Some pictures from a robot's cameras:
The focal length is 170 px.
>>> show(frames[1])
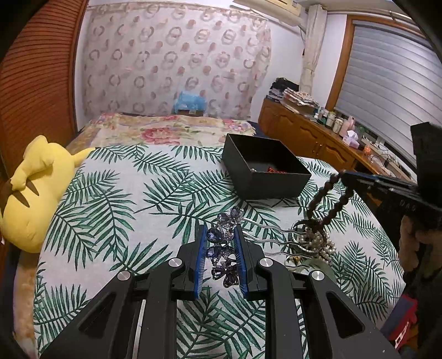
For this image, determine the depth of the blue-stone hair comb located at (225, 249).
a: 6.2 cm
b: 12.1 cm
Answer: b
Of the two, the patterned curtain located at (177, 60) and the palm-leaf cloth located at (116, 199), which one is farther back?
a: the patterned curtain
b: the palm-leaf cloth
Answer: a
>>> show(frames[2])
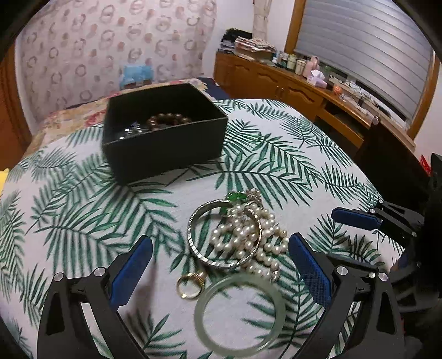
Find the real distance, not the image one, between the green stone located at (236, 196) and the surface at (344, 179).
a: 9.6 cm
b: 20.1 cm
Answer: b
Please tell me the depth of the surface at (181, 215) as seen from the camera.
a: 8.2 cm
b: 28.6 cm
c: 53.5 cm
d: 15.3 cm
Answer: d
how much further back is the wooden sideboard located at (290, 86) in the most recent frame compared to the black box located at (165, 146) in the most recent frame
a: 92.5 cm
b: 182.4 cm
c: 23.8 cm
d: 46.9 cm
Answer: a
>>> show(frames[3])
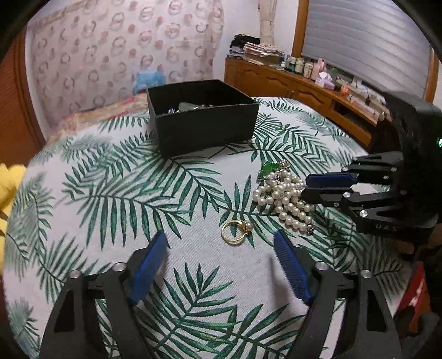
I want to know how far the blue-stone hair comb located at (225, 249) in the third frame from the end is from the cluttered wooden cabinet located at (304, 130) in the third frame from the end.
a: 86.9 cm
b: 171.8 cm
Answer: b
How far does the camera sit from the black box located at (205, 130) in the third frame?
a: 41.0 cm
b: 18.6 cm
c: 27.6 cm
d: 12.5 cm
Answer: b
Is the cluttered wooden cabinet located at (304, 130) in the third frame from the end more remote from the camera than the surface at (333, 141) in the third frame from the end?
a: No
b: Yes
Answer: b
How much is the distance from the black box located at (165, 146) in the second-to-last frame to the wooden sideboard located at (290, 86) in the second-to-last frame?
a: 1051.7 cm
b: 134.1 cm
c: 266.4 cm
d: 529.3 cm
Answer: b
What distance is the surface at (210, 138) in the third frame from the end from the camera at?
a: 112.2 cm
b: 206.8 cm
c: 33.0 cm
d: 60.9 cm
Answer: a
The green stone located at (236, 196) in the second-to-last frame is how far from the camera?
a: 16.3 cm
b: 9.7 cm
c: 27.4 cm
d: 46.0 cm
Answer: a
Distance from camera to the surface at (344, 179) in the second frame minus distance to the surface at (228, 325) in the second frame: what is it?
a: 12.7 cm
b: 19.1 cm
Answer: a
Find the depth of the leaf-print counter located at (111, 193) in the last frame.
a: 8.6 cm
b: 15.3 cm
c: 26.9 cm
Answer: b
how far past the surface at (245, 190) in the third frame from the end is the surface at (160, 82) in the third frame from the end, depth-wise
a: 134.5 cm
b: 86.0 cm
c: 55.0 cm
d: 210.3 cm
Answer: a
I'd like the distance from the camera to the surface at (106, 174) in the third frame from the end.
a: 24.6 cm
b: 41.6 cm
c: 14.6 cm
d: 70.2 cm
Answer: a
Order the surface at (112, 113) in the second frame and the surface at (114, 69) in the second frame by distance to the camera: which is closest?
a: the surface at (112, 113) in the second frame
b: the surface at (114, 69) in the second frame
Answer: a
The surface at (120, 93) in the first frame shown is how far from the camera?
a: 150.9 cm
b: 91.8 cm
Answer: a
